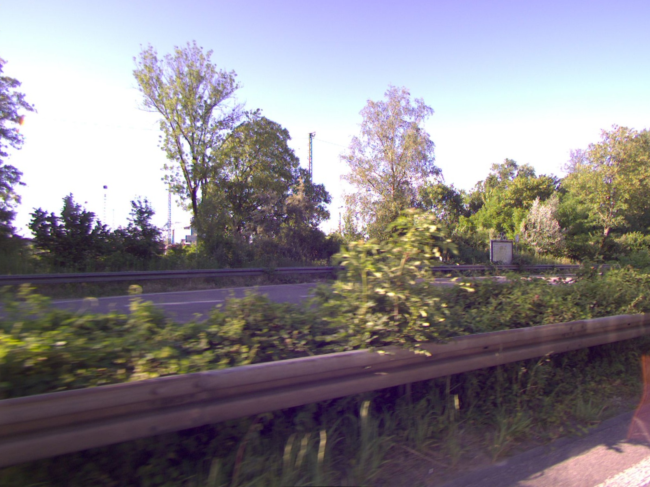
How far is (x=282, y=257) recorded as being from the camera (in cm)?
2200

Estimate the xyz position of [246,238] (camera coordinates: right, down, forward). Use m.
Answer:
(-4.24, -0.25, 21.71)

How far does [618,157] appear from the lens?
38.5 metres

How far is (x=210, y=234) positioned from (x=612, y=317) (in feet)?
60.6

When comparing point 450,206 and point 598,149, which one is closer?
point 598,149

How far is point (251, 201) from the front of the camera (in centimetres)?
3358

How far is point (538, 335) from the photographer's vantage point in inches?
158

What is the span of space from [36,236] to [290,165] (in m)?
26.9

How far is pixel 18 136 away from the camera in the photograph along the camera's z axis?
3250 centimetres

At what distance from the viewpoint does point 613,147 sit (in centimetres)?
3563

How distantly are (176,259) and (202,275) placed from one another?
1329mm

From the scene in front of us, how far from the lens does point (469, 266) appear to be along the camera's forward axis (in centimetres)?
488

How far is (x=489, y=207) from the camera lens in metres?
48.9

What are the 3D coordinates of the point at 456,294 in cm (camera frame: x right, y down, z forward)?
(157, 59, 473)

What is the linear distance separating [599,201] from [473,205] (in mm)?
19412

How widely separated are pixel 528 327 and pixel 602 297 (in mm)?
1992

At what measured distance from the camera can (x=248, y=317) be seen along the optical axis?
983 centimetres

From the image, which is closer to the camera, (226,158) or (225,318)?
(225,318)

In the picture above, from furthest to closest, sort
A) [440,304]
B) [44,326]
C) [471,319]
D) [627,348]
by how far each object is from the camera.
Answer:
[44,326]
[627,348]
[471,319]
[440,304]

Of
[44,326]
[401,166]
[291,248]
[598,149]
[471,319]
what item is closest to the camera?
[471,319]

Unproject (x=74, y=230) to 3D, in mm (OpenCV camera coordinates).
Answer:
(-10279, -515, 16529)

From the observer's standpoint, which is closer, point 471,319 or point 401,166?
point 471,319

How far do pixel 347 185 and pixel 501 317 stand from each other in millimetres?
24813
